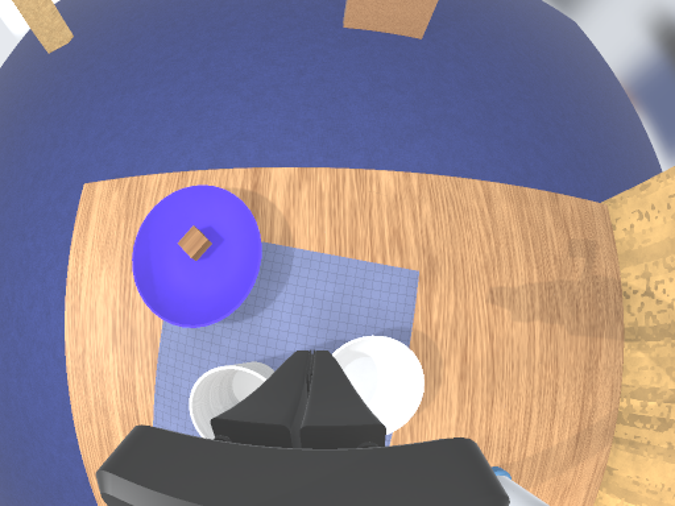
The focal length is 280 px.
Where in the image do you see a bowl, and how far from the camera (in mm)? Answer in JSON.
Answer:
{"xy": [384, 377], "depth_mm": 317}

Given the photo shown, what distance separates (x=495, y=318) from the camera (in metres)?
0.35

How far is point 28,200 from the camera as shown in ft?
2.92

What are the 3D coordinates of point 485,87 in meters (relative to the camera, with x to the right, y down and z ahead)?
(0.914, -1.019, 1.347)

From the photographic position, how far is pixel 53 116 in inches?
39.89

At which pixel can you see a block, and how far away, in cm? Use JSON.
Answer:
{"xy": [194, 243], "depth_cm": 30.9}

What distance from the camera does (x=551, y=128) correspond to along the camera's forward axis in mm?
1365

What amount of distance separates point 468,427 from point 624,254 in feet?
1.76

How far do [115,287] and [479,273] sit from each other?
0.52m

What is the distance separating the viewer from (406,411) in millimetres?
285

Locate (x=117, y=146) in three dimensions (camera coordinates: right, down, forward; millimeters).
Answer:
(-1088, -526, 1018)

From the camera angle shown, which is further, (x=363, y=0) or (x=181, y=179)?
(x=363, y=0)

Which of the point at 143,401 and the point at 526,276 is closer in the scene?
the point at 143,401

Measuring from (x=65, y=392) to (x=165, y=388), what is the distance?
4.050 ft

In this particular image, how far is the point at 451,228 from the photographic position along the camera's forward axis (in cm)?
37.5

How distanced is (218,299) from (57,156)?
173.6 centimetres

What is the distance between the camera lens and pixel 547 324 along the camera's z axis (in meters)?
0.36

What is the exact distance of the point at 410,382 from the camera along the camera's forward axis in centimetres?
30.1

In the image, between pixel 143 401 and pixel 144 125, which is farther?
pixel 144 125
